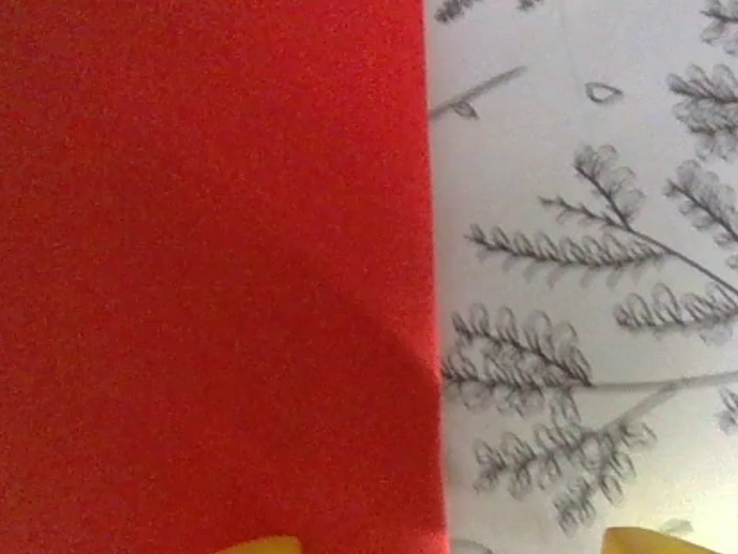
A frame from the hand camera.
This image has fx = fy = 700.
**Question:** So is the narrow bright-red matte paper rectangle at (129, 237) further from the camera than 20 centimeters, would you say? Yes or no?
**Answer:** no

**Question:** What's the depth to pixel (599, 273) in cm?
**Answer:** about 9.0 centimeters

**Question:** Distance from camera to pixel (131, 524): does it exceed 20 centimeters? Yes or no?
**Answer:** no

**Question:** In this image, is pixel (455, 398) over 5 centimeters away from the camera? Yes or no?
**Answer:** yes

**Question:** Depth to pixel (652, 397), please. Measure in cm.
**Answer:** about 9.1 centimeters

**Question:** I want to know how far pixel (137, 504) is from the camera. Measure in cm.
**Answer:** about 9.5 centimeters

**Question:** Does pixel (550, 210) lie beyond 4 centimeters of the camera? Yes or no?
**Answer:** yes

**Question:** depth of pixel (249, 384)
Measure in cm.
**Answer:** about 9.3 centimeters

